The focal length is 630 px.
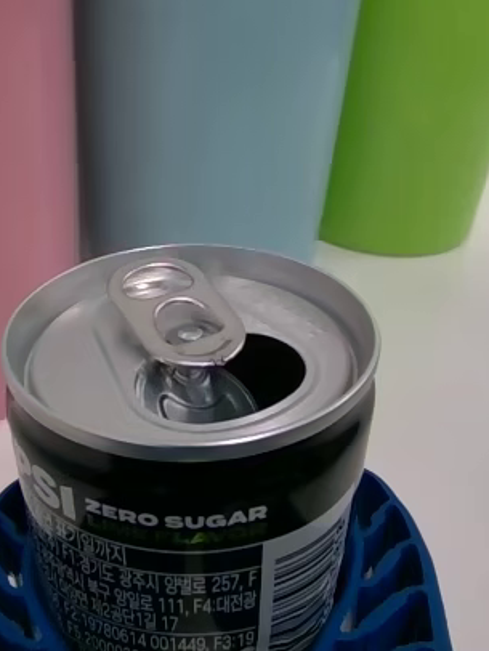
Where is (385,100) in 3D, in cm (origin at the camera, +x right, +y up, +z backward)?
(8.9, 14.3, -39.3)

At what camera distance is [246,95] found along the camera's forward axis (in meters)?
0.292

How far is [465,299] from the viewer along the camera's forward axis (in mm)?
434

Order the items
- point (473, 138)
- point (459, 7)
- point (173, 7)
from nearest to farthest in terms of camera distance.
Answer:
point (173, 7) → point (459, 7) → point (473, 138)

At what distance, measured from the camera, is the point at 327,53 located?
0.302m

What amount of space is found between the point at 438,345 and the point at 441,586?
16.4 cm

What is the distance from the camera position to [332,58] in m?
0.307

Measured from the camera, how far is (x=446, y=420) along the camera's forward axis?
1.096 feet

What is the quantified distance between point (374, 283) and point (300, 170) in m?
0.131

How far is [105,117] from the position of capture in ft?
1.011

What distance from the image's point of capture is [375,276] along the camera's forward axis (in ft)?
1.465

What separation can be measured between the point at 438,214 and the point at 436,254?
3.7 cm

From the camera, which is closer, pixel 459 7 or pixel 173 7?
pixel 173 7

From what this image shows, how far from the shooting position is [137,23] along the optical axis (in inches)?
10.77

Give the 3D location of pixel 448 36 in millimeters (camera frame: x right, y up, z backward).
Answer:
(121, 172, -367)

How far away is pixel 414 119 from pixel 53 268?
25.0 centimetres

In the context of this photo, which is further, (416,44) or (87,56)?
(416,44)

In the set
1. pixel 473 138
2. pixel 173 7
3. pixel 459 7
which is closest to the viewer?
pixel 173 7

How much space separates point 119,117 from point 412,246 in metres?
0.244

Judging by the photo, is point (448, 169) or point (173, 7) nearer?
point (173, 7)

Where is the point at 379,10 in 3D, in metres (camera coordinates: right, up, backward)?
(0.080, 0.187, -0.363)

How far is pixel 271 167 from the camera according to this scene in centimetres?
32.1

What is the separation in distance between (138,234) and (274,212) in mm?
75
